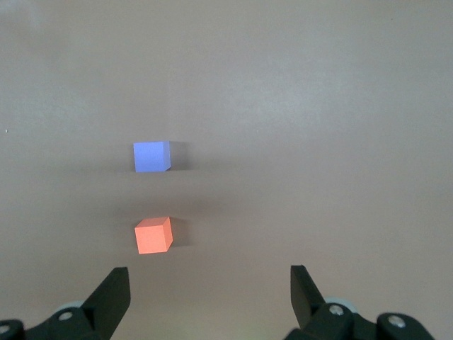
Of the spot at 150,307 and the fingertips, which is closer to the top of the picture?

The fingertips.

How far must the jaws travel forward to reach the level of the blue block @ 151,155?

402 millimetres.

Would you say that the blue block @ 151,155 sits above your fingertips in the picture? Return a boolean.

True.

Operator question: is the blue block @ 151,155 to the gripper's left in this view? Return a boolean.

True

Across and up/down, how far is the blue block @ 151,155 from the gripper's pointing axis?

141 millimetres to the left, then 45 millimetres up.

